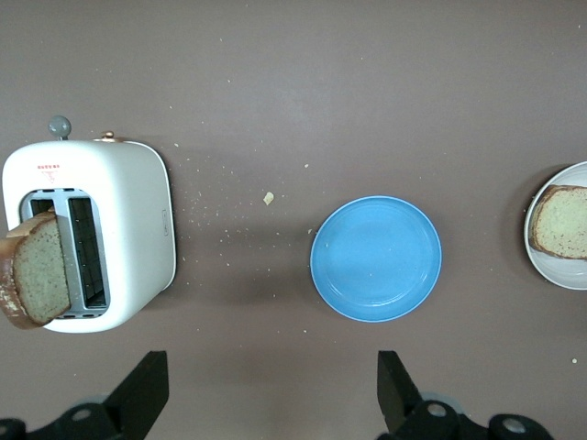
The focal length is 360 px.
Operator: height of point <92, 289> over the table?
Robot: It's 5 inches up.
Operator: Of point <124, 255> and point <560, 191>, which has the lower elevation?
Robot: It's point <560, 191>.
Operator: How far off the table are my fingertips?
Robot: The tips are 15 inches up.
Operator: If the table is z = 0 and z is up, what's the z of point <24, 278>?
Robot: It's 9 inches up.
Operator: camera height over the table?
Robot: It's 21 inches up.
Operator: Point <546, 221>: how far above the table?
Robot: It's 1 inch up.
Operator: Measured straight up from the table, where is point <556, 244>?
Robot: It's 1 inch up.
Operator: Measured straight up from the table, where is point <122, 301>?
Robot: Its height is 6 inches.
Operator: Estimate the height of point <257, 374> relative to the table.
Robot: Its height is 0 inches.
